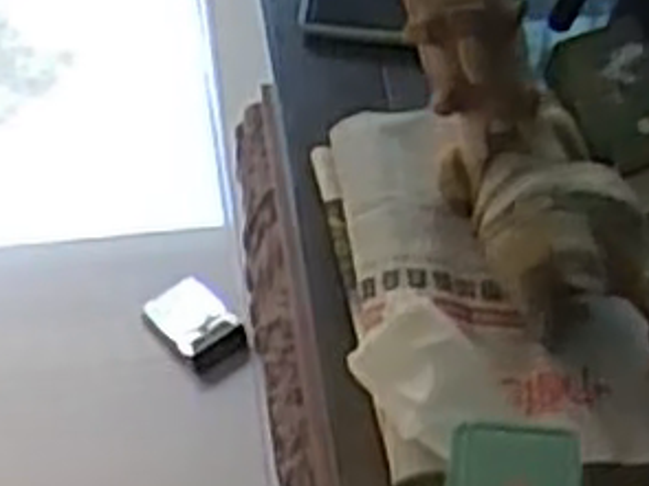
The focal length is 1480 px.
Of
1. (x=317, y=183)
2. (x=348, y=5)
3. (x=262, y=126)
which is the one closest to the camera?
(x=317, y=183)

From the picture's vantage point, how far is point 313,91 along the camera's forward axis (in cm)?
107.5

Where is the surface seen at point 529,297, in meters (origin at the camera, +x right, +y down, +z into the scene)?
(0.125, 0.034, 0.904)

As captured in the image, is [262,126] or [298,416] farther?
[262,126]

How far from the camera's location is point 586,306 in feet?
2.99

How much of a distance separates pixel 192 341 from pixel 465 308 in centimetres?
67.8

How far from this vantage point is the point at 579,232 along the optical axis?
82.0 centimetres

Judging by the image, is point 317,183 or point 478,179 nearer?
point 478,179

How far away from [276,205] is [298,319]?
13.6 centimetres

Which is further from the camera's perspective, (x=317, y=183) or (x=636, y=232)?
(x=317, y=183)

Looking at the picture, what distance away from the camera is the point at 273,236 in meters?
1.28

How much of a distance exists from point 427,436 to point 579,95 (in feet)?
0.86

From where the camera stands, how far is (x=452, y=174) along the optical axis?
3.057ft

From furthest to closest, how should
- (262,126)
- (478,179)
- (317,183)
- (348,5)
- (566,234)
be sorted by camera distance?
1. (262,126)
2. (348,5)
3. (317,183)
4. (478,179)
5. (566,234)

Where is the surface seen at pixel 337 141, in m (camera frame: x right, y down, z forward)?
(0.009, -0.067, 0.993)

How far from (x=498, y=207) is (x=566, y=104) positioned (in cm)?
12.8

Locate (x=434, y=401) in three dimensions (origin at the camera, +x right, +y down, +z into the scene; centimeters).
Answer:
(6.1, 8.8, 82.2)

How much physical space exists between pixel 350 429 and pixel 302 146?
20.3 cm

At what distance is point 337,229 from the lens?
97.6 centimetres

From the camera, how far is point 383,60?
1076 mm

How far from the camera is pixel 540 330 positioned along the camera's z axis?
885 millimetres

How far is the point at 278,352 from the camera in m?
1.21

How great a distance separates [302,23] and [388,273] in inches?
11.35
